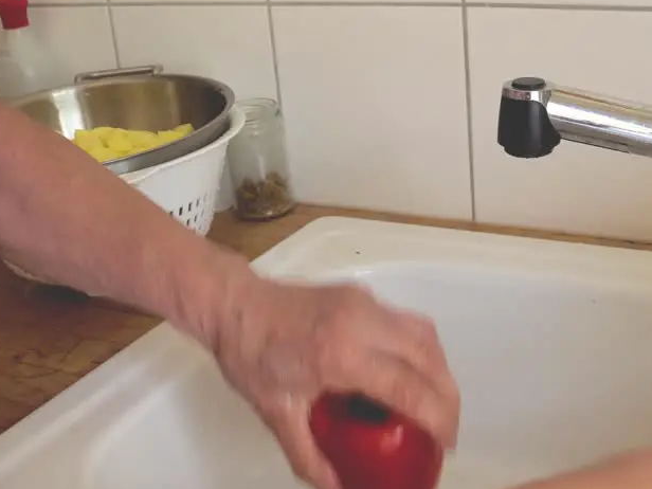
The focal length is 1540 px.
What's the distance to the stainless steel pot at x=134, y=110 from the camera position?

1.62 metres.

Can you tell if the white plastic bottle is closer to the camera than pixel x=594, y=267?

No.

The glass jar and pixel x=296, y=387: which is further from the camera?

The glass jar.

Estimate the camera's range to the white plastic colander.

1.44 metres.

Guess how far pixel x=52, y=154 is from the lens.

1.27 metres.

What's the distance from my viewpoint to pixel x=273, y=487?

1.39 metres.

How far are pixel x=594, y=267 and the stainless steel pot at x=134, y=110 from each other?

0.53 metres.

